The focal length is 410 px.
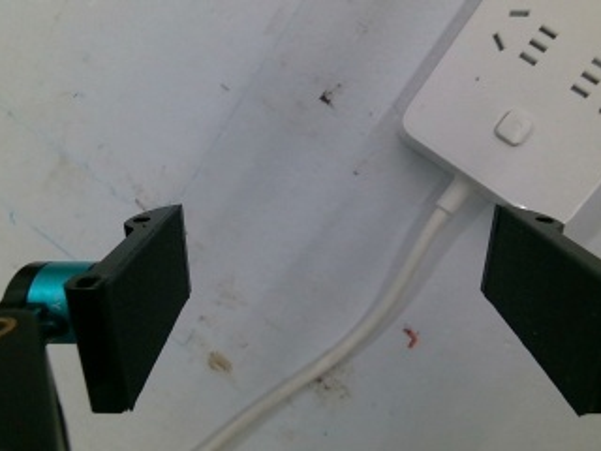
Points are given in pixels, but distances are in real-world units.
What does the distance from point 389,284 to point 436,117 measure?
0.089 meters

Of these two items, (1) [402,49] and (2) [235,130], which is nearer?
(1) [402,49]

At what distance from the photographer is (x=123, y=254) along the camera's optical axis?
81 mm

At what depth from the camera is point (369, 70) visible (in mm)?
213

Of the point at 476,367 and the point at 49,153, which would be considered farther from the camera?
the point at 49,153

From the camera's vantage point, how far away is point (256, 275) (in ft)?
0.768

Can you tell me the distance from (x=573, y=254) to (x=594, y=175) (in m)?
0.119

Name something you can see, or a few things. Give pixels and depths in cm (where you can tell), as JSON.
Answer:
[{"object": "white cord", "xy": [372, 326]}, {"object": "switch button", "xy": [515, 124], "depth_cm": 17.4}]

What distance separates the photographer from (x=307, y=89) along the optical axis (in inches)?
8.67

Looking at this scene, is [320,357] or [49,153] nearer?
[320,357]

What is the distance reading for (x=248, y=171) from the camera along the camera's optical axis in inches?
9.06

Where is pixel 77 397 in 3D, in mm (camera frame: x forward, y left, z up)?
(265, 146, -113)

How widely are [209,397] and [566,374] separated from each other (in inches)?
8.33

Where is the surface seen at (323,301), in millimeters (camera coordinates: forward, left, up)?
(227, -13, -42)

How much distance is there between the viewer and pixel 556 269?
83mm

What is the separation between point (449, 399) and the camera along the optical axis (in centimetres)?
21.8

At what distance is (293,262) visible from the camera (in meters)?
0.229

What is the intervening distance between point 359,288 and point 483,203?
78 millimetres
